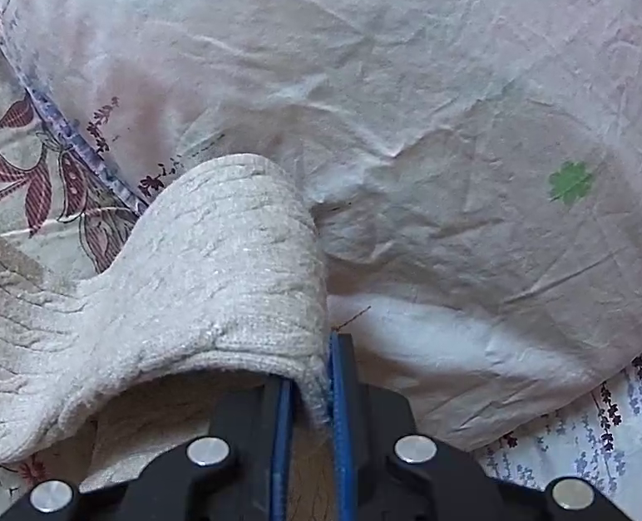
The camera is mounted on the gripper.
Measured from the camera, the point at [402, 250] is 9.1 in away.
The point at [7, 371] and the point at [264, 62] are 5.7 in apart.
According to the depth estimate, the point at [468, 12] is 6.9 in from the camera.
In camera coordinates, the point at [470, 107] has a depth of 7.6 in.
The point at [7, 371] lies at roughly 5.6 in from the camera.
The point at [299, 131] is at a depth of 7.9 in.
